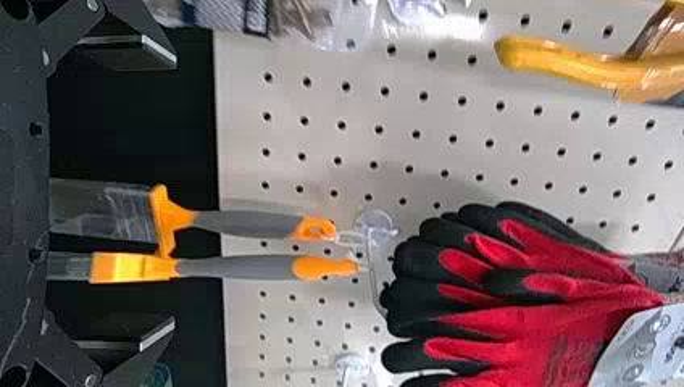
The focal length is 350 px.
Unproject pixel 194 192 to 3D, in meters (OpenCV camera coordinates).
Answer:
(-0.135, 0.000, 0.318)

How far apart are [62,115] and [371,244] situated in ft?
0.93

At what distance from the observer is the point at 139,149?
0.994 feet

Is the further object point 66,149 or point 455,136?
point 66,149

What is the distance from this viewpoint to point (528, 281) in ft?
0.64

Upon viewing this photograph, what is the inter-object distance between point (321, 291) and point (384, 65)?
0.707 feet

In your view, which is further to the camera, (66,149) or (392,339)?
(392,339)

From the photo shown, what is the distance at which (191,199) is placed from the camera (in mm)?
320

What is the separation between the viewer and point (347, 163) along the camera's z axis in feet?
0.94

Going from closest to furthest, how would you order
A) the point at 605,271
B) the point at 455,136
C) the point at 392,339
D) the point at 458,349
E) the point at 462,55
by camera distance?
the point at 458,349 < the point at 605,271 < the point at 462,55 < the point at 455,136 < the point at 392,339

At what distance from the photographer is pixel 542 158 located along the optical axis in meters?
0.28

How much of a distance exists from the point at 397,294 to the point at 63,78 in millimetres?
311

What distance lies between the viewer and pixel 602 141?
0.27m

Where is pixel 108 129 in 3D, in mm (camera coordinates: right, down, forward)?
(-200, -54, 297)

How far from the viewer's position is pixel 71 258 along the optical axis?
8.47 inches

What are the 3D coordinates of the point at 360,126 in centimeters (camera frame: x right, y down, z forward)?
(1.4, -5.2, 27.4)

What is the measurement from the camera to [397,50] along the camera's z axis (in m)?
0.25

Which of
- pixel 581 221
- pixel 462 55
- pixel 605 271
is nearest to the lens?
pixel 605 271

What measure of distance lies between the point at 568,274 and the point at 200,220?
10.36 inches

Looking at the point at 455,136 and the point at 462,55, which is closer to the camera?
the point at 462,55

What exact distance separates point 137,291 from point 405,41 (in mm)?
378

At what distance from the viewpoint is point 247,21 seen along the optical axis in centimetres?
17.1

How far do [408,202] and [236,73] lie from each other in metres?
0.17
